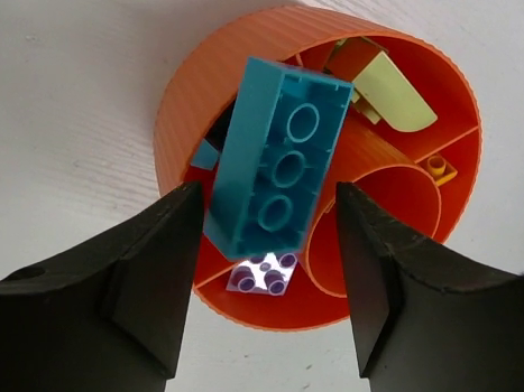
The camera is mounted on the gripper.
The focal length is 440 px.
A robot must reject the incorrect claim about distance to the camera. Which does it reject: the long cyan brick located at 281,160 is nearer or the purple brick located at 264,273 is nearer?
the purple brick is nearer
Seen from the camera, does reaching the small orange brick located at 439,167 from its left put the hand between the long cyan brick located at 281,160 and the small orange brick located at 439,167?
yes
If you average the pixel positions of the purple brick located at 264,273 and the small orange brick located at 439,167, is the result to the right or left of the purple brick located at 264,273?
right
Under the rule 'ignore the long cyan brick located at 281,160 unless it is the farther of it and the small orange brick located at 439,167 from the lens', is the long cyan brick located at 281,160 ignored?
yes
